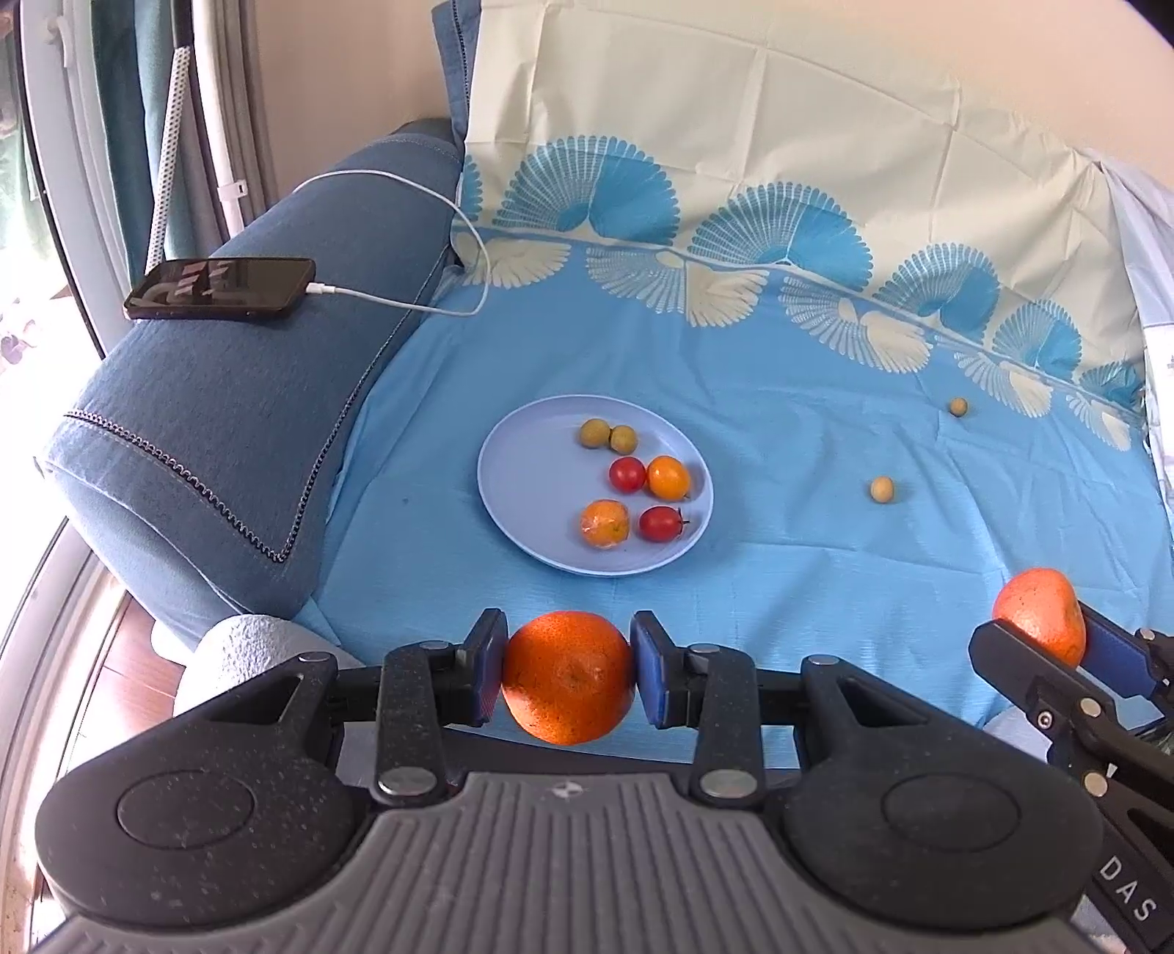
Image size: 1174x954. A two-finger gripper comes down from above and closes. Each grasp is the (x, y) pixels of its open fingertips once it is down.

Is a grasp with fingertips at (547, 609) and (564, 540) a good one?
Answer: No

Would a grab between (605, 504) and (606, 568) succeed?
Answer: Yes

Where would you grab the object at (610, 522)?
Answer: [[566, 527], [638, 543]]

